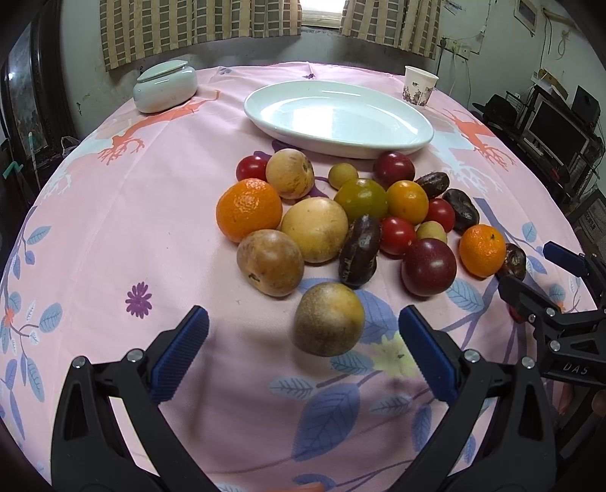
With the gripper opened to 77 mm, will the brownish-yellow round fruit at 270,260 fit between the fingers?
yes

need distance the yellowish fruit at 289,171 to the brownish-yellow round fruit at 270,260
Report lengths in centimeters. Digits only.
8.1

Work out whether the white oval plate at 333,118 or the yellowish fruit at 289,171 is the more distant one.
white oval plate

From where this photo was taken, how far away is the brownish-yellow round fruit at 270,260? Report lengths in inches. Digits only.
4.7

